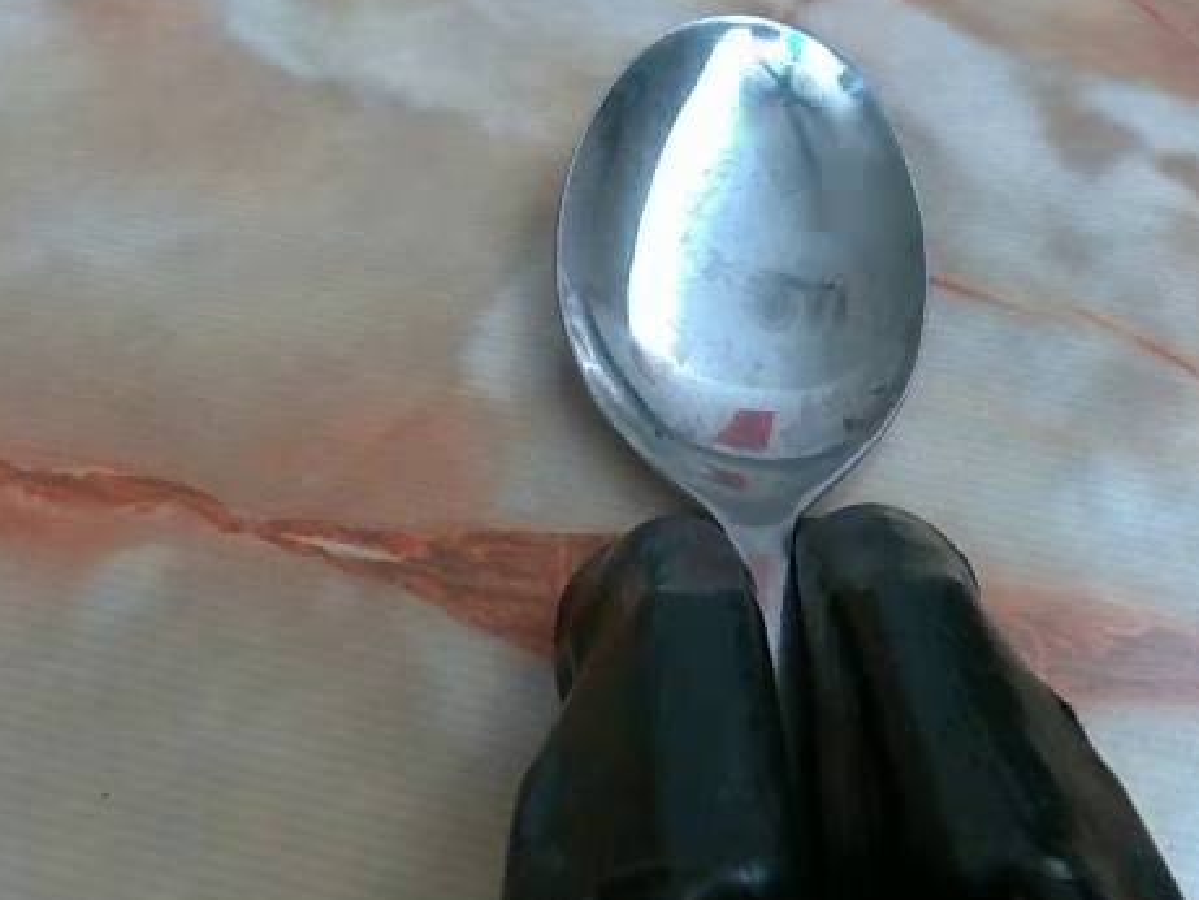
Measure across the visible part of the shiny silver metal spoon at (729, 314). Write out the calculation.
Actual size ≈ 4.5 cm
Endpoints: (557, 232), (902, 398)
Size in the image = sqrt((902 - 557)^2 + (398 - 232)^2) = 383 px
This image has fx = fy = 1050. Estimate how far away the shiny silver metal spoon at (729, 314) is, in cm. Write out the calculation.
Distance from the camera = focal length * actual size / size in the image = 1050 * 4.5 / 383 = 12.3 cm
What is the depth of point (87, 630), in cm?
10.4
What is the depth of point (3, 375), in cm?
11.9
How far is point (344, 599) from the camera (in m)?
0.106
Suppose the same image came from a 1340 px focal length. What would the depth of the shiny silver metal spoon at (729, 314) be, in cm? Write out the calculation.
Distance from the camera = focal length * actual size / size in the image = 1340 * 4.5 / 383 = 15.7 cm
